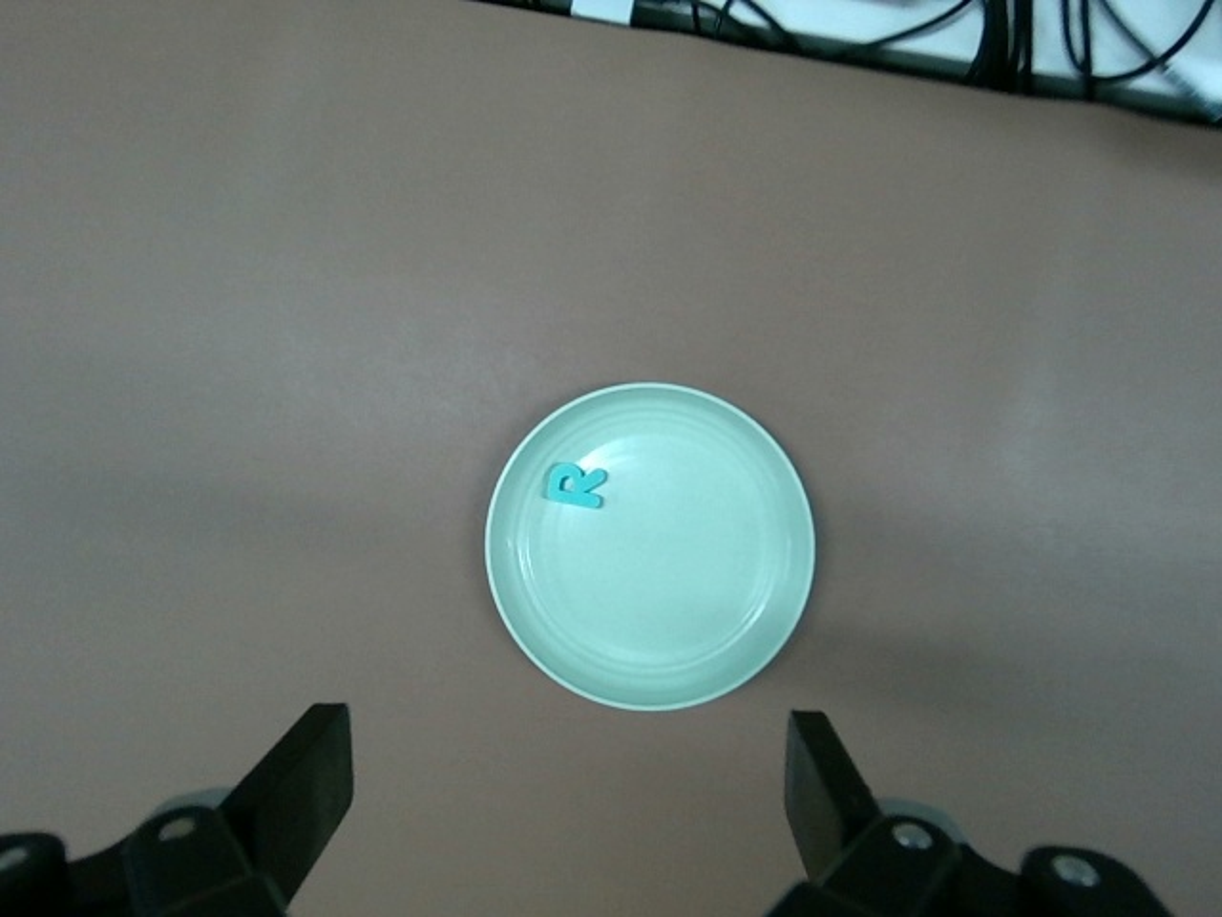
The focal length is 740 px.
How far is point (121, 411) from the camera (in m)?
0.50
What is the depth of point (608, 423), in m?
0.47
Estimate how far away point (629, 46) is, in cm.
47.4
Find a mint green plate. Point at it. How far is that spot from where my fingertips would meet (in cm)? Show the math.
Where the fingertips would meet: at (570, 746), depth ≈ 16.4 cm
Mint green plate: at (652, 535), depth ≈ 47.1 cm
Ahead = object depth - fingertip depth = 47.1 - 16.4 = 30.7 cm
Right of the fingertips ≈ 3.3 cm
Down from the fingertips ≈ -1.8 cm
Straight-line distance = √(ahead² + right² + down²) = √(30.7² + 3.3² + (-1.8)²) = 30.9 cm
